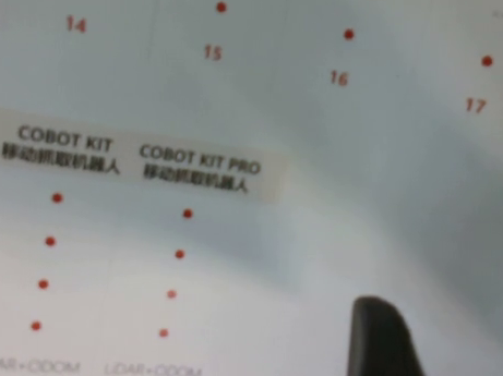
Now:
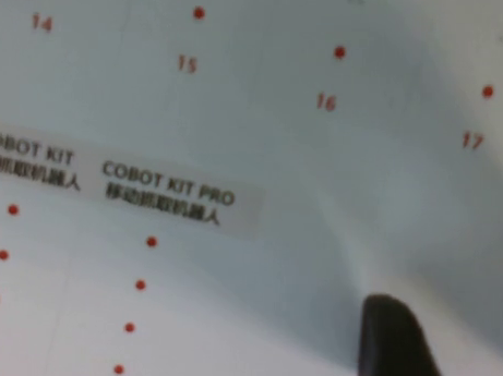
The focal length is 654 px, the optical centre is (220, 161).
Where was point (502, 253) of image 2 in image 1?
out of view
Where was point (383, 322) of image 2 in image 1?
on the gripper
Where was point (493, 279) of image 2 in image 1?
out of view
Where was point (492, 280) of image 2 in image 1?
out of view
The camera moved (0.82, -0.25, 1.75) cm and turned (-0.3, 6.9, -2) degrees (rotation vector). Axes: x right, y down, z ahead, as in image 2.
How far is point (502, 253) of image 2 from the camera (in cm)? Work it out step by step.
In image 1: out of view, so can't triangulate
Estimated depth ≈ 12.8 cm
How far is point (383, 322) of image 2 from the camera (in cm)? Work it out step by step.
In image 1: it moves with the camera, so can't triangulate
Estimated depth ≈ 10.5 cm
